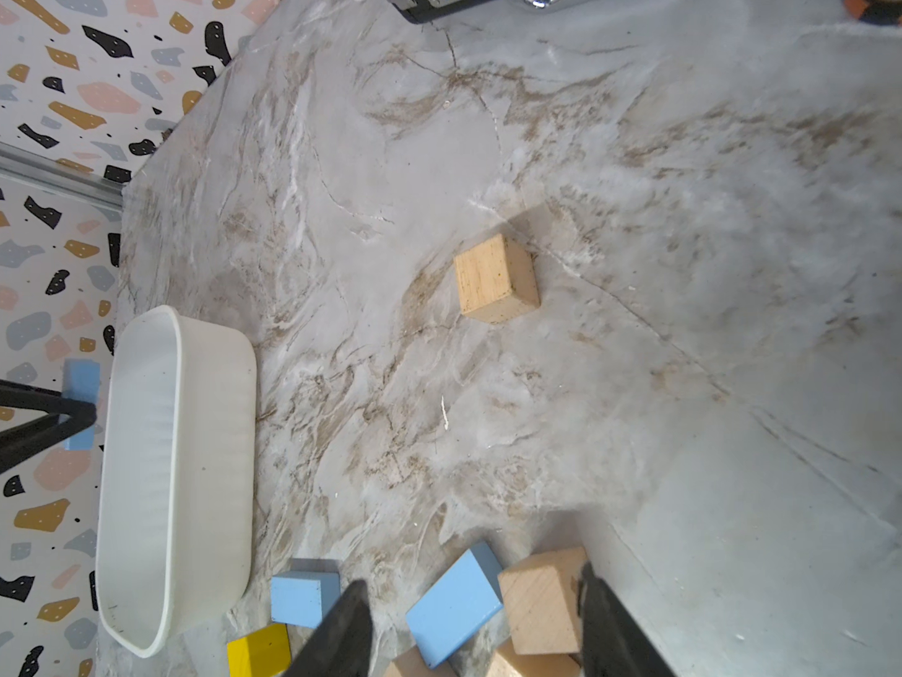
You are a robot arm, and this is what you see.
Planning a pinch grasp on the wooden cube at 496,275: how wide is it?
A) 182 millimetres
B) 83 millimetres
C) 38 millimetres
C)
